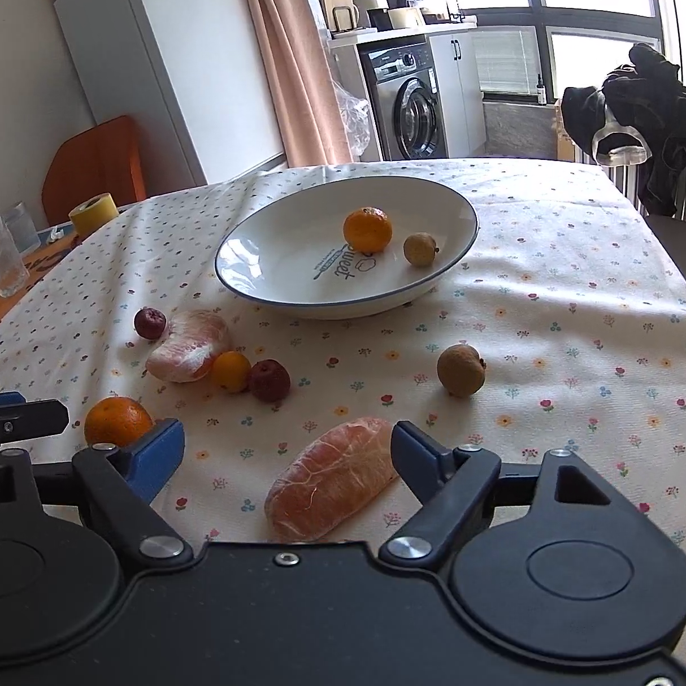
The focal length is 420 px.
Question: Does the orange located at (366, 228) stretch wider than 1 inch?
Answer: yes

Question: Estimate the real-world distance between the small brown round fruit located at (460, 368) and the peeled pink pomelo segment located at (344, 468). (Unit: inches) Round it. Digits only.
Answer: 3

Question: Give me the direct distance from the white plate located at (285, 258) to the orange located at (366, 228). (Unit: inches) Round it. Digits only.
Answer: 3

